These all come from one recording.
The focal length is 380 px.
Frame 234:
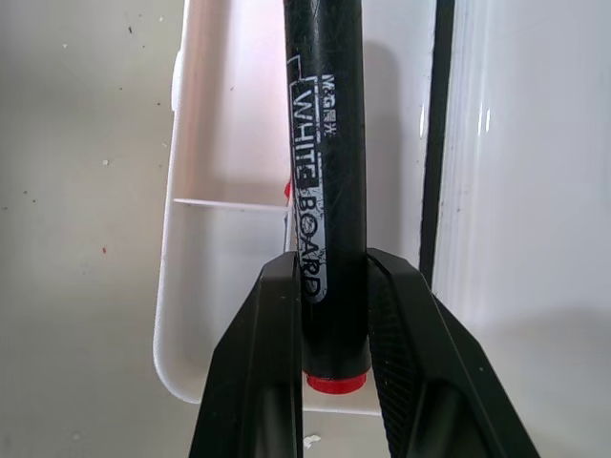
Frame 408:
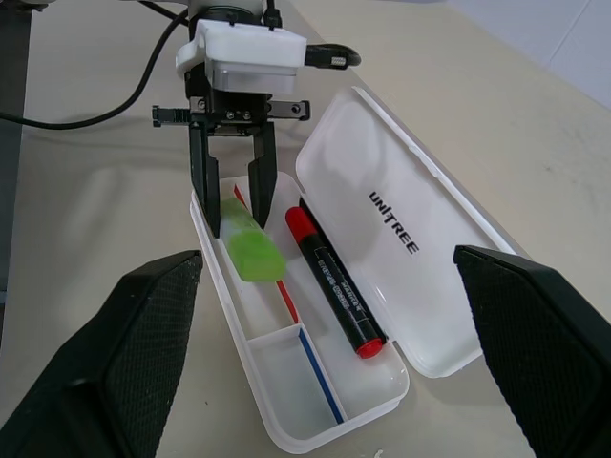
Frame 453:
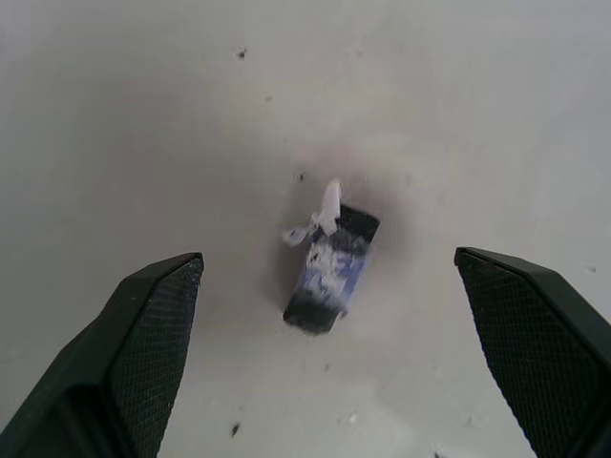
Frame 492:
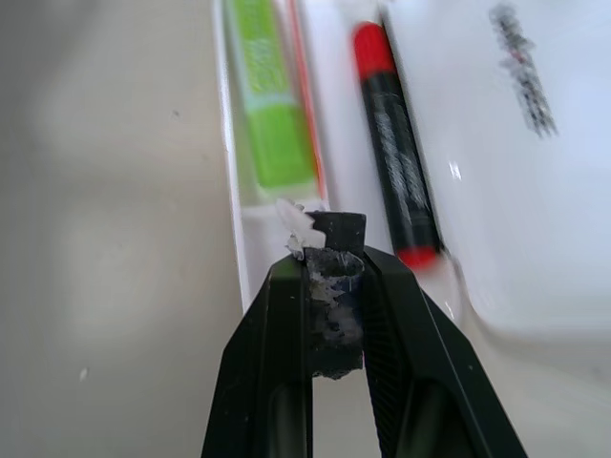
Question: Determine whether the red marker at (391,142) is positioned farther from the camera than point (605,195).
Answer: yes

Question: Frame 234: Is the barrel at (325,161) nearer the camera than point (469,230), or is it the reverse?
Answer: the barrel at (325,161)

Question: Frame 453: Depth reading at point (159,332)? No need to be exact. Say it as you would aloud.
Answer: seventy-three millimetres

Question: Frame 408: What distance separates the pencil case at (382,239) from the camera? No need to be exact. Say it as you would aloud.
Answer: two hundred fifty millimetres

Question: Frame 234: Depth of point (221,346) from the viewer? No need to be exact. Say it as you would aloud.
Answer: sixty-five millimetres

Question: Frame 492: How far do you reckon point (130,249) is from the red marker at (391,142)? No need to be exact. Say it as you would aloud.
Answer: one hundred twenty-five millimetres

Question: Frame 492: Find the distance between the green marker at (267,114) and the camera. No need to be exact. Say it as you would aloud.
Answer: one hundred eighty-five millimetres

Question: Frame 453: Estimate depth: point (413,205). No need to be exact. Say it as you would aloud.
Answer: one hundred thirty-two millimetres

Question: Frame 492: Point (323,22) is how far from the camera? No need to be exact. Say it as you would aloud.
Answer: two hundred millimetres

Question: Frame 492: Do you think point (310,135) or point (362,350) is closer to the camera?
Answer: point (362,350)

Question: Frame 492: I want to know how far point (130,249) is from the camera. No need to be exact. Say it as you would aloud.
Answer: one hundred sixty-three millimetres

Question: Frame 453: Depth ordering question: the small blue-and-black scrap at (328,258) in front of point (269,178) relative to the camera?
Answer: yes

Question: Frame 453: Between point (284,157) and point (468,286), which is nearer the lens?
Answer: point (468,286)

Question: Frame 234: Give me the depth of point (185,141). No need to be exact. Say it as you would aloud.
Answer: one hundred thirty-six millimetres

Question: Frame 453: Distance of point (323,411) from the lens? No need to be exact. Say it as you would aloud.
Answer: one hundred twenty-four millimetres

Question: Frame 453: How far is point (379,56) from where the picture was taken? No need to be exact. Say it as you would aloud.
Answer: one hundred thirty-nine millimetres

